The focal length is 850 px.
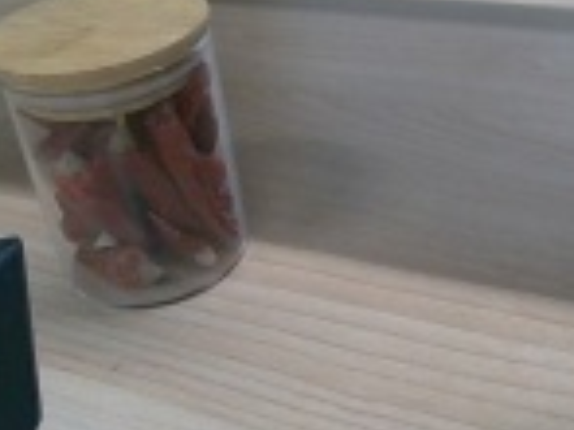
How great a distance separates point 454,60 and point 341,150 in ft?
0.302

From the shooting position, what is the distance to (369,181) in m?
0.322

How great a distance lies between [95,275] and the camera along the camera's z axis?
0.272m

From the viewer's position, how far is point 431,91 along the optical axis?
378 mm

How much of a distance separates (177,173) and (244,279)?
1.81 inches

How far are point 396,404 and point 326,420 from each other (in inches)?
0.77

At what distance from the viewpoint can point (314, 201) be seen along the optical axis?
31.6 centimetres

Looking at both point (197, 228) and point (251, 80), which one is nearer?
point (197, 228)

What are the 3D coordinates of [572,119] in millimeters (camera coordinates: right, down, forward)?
(116, -39, 343)

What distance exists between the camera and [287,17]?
1.549 feet

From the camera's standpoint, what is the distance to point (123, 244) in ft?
0.865

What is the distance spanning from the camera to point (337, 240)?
11.59 inches

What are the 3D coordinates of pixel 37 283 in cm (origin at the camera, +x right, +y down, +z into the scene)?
(-8.6, 2.4, 29.5)

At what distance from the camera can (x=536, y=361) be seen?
9.25 inches

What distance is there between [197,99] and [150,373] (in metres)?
0.082

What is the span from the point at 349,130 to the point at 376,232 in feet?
0.242

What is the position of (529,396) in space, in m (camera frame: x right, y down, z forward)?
(0.065, 0.049, 0.225)

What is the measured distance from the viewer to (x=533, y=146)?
1.077 feet

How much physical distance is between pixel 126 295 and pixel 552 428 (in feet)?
0.446

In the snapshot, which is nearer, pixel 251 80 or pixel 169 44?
pixel 169 44

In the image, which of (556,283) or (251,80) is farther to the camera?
(251,80)
